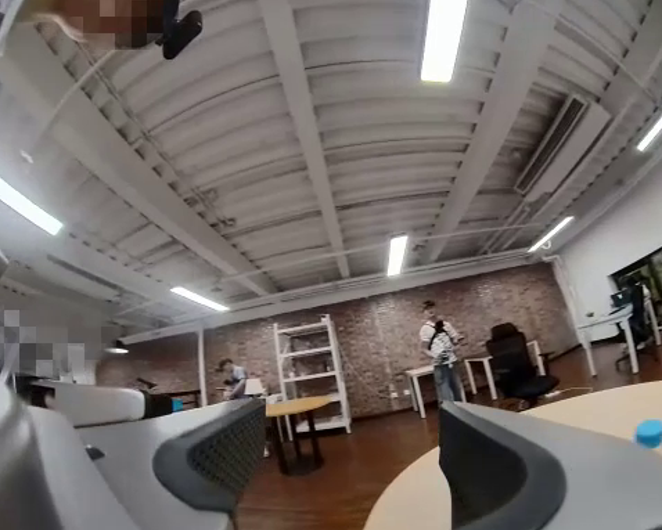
[request] Give a pixel on the brick wall, and its distance along the optical axis in meters.
[reply] <376, 341>, 3.90 metres
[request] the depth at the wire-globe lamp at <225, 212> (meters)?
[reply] This image doesn't seem to have a wire-globe lamp in it.
[request] Depth reading at the spot at pixel <306, 181> (meters)?
[reply] It's roughly 2.32 metres from the lens.
